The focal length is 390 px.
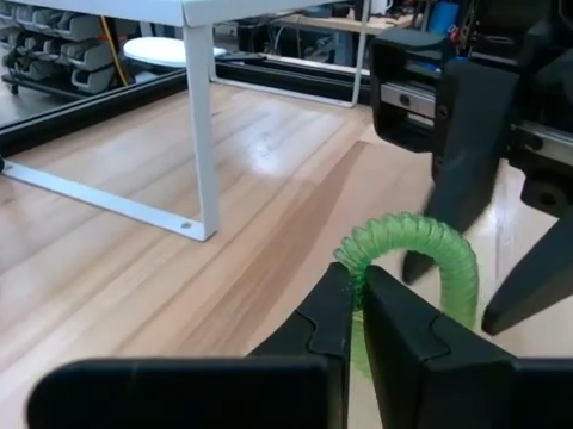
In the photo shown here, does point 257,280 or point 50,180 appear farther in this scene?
point 50,180

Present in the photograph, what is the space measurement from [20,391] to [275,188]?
19.8 cm

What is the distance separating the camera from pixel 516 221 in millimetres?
277

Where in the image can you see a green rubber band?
[410,238]

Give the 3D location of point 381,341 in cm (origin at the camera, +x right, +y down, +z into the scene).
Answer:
(2.0, 2.6, 7.8)

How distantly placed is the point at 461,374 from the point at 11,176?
0.358 meters

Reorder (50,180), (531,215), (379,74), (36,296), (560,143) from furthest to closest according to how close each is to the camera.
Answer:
1. (50,180)
2. (531,215)
3. (36,296)
4. (379,74)
5. (560,143)

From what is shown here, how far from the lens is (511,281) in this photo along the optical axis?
99 millimetres

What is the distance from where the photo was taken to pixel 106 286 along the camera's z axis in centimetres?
21.9

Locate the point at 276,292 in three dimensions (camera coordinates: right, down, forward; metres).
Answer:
(-0.005, 0.043, 0.215)

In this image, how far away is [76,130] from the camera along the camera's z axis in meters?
0.394

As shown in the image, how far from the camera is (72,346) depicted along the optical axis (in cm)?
18.6

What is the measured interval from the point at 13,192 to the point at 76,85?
106.34 inches

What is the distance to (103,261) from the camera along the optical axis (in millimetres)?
236

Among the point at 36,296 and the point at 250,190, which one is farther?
the point at 250,190

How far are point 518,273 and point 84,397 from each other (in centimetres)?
10.3

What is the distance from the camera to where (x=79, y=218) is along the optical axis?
0.271m

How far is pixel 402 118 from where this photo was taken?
0.618 feet
